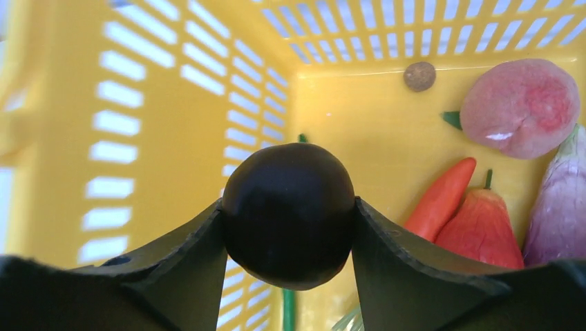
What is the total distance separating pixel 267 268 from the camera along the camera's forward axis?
112 mm

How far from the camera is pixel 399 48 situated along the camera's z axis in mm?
258

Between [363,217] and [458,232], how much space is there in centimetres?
15.0

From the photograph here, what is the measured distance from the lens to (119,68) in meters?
0.154

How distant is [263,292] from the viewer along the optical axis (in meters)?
0.291

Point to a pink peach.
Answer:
(522,107)

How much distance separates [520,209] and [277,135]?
223mm

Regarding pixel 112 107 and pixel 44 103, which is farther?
pixel 112 107

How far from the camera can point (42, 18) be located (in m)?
0.126

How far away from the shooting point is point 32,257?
12.5cm

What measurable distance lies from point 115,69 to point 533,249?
303 millimetres

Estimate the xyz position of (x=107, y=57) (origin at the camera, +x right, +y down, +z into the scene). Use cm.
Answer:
(-9.2, -5.5, 14.8)

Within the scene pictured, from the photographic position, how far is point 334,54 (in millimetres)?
281

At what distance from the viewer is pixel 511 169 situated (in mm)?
249

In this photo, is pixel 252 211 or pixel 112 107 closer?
pixel 252 211

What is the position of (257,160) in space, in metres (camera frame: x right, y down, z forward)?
(-0.014, -0.003, 0.121)

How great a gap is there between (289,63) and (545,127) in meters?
0.218

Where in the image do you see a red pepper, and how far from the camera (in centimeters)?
(484,231), 21.2 centimeters

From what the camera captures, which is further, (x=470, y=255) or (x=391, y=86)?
(x=391, y=86)

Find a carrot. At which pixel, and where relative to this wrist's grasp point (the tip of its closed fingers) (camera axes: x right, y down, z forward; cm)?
(441, 196), offset (12.5, 0.7, 9.2)

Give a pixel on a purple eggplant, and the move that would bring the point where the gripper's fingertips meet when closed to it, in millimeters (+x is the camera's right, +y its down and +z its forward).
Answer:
(562, 200), offset (199, 7, 63)

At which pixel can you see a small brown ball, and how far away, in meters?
(419, 76), 0.262 meters
